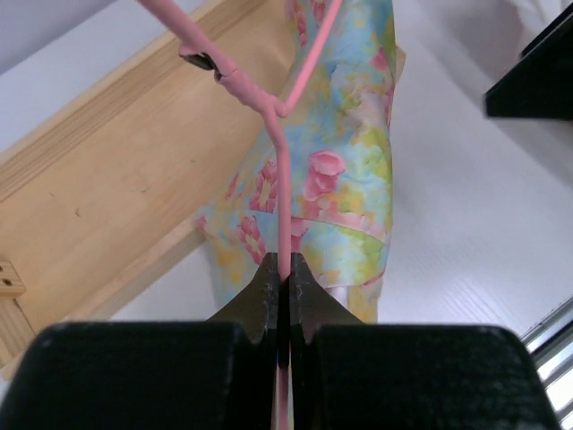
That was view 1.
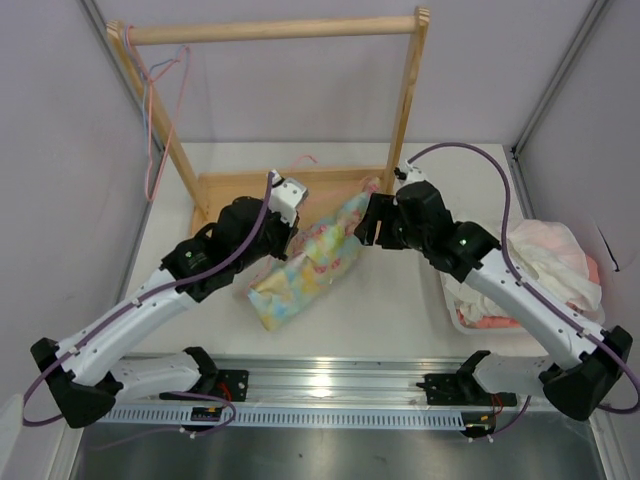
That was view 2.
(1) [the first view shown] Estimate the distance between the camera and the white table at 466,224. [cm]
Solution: 40.4 cm, roughly.
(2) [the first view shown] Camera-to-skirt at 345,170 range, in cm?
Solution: It's 21.4 cm away.
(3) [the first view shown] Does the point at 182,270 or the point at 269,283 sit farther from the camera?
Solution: The point at 182,270 lies farther out.
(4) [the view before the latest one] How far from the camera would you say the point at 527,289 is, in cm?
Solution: It's 38.4 cm away.
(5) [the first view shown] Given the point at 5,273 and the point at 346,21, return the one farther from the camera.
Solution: The point at 5,273 lies farther out.
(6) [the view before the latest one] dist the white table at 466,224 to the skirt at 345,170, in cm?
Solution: 25.8 cm or so.
